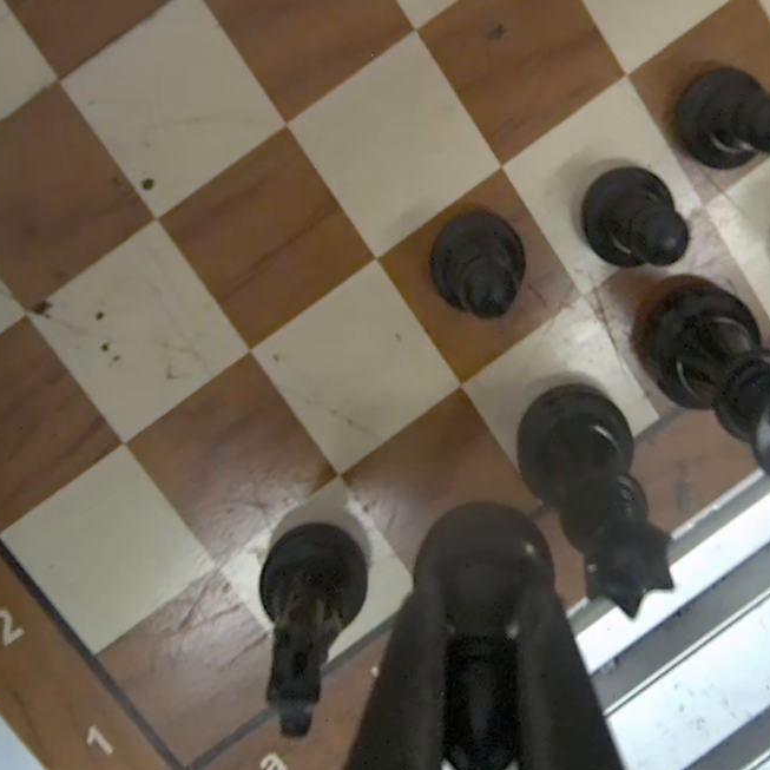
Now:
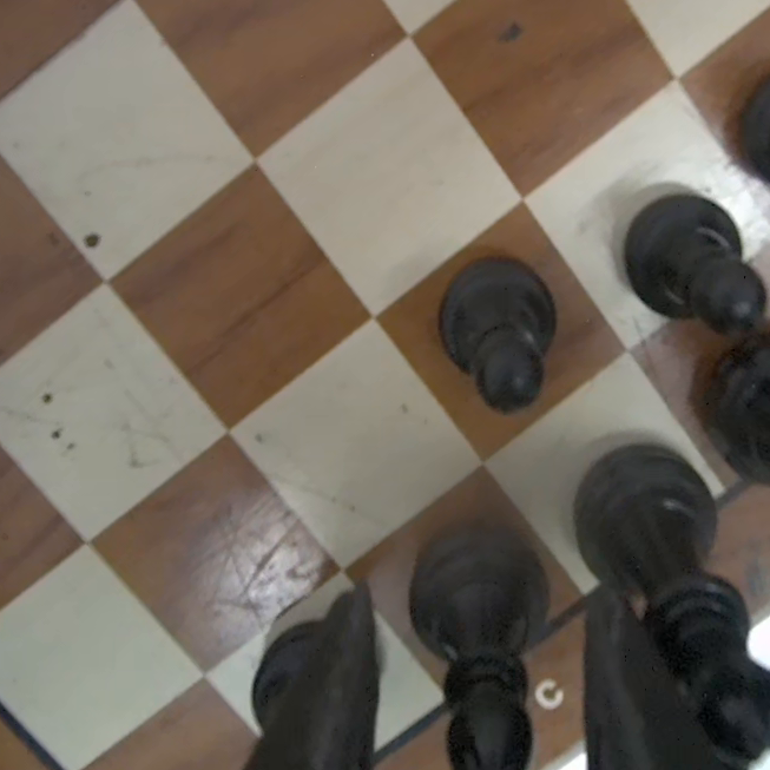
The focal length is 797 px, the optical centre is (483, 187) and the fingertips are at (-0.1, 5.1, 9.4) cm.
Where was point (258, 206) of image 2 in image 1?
[286, 163]
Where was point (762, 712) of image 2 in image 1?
[647, 557]
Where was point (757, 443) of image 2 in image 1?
[682, 368]
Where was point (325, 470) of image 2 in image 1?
[329, 387]
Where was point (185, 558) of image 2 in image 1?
[206, 460]
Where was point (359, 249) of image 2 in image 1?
[367, 201]
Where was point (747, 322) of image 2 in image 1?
[673, 255]
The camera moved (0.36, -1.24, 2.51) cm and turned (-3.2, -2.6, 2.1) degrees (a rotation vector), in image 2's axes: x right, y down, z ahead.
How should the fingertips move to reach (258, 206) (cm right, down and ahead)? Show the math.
Match in image 1: (286, 163)
Lens distortion: small
Corrected for the turn = (286, 163) rotated by (3.2, 2.6, -2.1) degrees = (322, 125)
Parallax in y = 125 - 206 = -81 px
Pixels from centre = 125 - 187 = -62 px
Depth = (focal length * move down - pixels from centre * move ahead) / parallax = (797 * (-1.24) - (-62) * 2.51) / (-81) = (-988.28 - (-155.62)) / (-81) = -832.66 / (-81) = 10.3 cm
Right of the camera = (x - centre x) * depth / focal length = (258 - 483) * 10.3 / 797 = -2.9 cm
Down from the camera = (y - centre y) * depth / focal length = (206 - 187) * 10.3 / 797 = 0.2 cm
Offset = (right, down, depth) - fingertips = (-2.9, 0.2, 10.3) - (-0.1, 5.1, 9.4) = (-2.8, -4.9, 0.9) cm
Would closing now pinch that exact spot? no
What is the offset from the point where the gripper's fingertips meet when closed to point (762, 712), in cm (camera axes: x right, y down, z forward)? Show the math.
Match in image 1: (647, 557)
Lens distortion: small
Corrected for the turn = (647, 557) rotated by (3.2, 2.6, -2.1) degrees = (693, 501)
Parallax in y = 501 - 712 = -211 px
Pixels from centre = 501 - 187 = 314 px
Depth = (focal length * move down - pixels from centre * move ahead) / parallax = (797 * (-1.24) - 314 * 2.51) / (-211) = (-988.28 - 788.14) / (-211) = -1776.42 / (-211) = 8.4 cm
Right of the camera ~ 3.0 cm
Down from the camera ~ 5.2 cm
Offset = (right, down, depth) - fingertips = (3.0, 5.2, 8.4) - (-0.1, 5.1, 9.4) = (3.1, 0.1, -1.0) cm
Would closing now pinch that exact spot? maybe
